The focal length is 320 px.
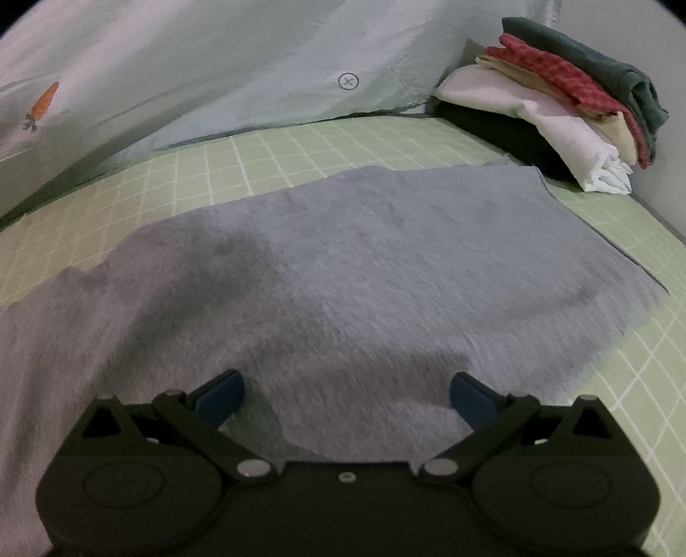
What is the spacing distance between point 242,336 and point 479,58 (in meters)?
0.54

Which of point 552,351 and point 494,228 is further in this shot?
point 494,228

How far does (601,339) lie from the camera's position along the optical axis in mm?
164

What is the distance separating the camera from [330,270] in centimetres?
20.2

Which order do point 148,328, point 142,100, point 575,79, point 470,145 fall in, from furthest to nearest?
point 470,145 → point 142,100 → point 575,79 → point 148,328

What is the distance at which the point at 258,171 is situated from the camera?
0.985ft

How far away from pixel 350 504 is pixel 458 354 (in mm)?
125

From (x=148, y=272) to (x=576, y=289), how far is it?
0.990 ft

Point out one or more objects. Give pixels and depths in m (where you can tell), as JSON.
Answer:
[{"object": "carrot-print bedding", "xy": [193, 77], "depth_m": 0.291}, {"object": "green checked sheet", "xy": [635, 377]}]

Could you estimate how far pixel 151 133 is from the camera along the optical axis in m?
0.33

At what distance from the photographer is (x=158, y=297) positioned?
16.8cm

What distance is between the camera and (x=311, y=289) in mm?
189

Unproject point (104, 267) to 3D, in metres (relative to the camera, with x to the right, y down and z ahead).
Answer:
(-0.184, -0.023, 0.187)

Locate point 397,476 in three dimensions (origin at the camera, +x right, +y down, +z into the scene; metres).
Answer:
(0.009, 0.034, 0.053)

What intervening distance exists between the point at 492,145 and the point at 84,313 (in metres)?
0.53

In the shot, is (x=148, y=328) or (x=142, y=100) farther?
(x=142, y=100)

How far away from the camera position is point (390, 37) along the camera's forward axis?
341 millimetres

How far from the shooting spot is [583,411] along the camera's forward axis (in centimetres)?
6.7
